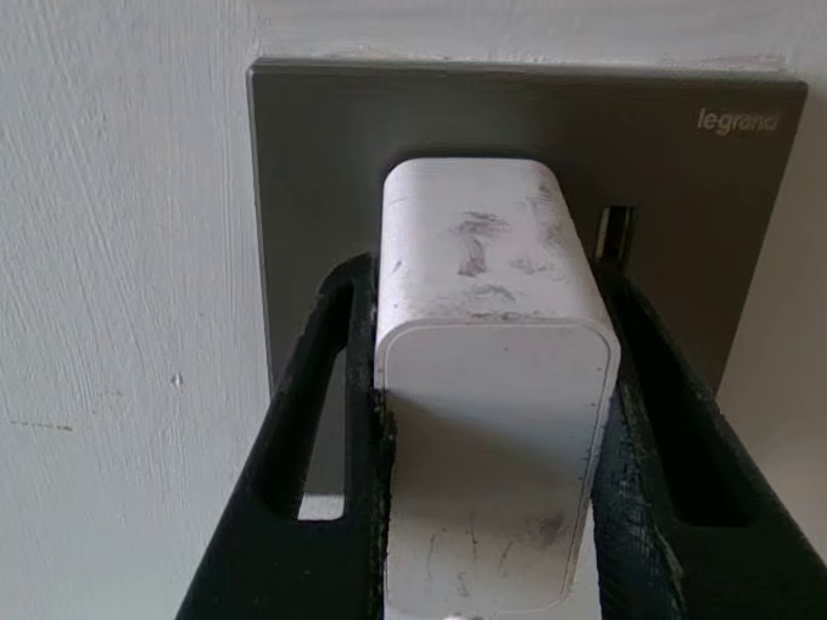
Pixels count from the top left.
Prompt: How much length does the small white cube-shaped adapter have?
Response: Roughly 69 millimeters at its longest.

Prompt: Looking at the picture, what's the actual width of the small white cube-shaped adapter?
Response: Something like 29 millimeters.

Prompt: Find the distance between the small white cube-shaped adapter at x=497, y=345 and the dark grey wall socket at x=665, y=144.
Response: About 55 millimeters apart.

